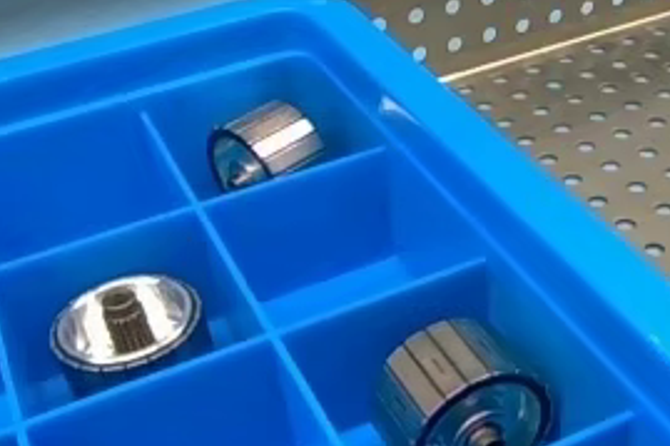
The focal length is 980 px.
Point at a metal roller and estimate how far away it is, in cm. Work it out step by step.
Position in the image: (462, 409)
Edge pixels: (385, 435), (523, 366)
Size in pixels = sqrt((523 - 385)^2 + (435 - 366)^2) = 154 px
Physical size: about 3.2 cm
Depth = focal length * physical size / size in pixels = 980 * 3.2 / 154 = 20.4 cm
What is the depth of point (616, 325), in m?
0.182
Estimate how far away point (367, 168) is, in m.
0.258
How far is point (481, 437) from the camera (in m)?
0.203
